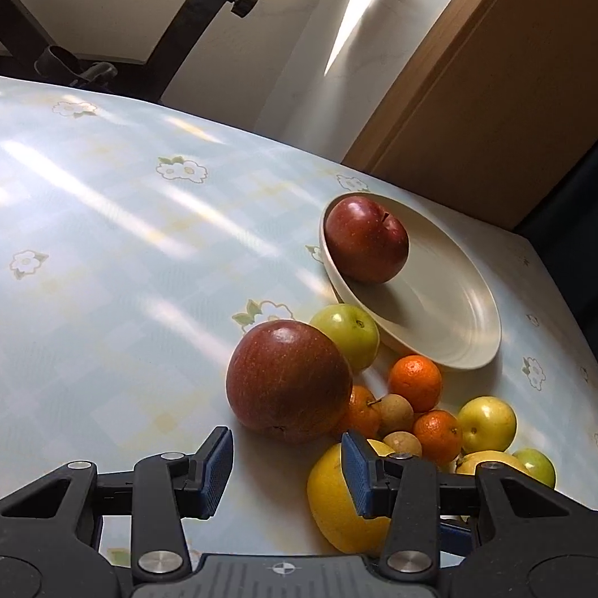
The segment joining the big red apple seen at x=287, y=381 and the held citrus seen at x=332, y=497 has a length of 5.9 cm.
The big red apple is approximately 6.1 cm in width.
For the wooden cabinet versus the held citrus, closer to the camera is the held citrus.
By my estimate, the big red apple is 18.6 cm from the camera.
